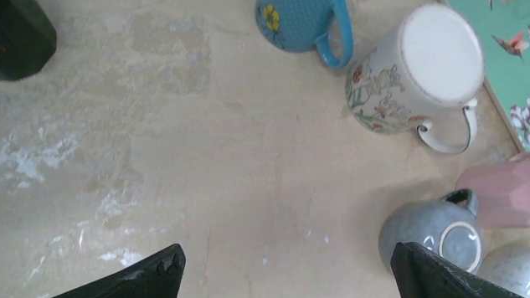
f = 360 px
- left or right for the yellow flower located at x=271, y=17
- Left.
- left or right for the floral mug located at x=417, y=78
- Right.
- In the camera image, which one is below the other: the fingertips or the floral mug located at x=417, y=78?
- The fingertips.
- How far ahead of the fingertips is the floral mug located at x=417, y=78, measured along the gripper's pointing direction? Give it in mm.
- Around 208mm.
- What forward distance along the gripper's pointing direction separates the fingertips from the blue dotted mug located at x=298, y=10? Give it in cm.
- Around 27cm.
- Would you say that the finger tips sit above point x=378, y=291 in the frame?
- Yes.
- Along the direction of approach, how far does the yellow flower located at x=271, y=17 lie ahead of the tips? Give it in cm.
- Around 28cm.
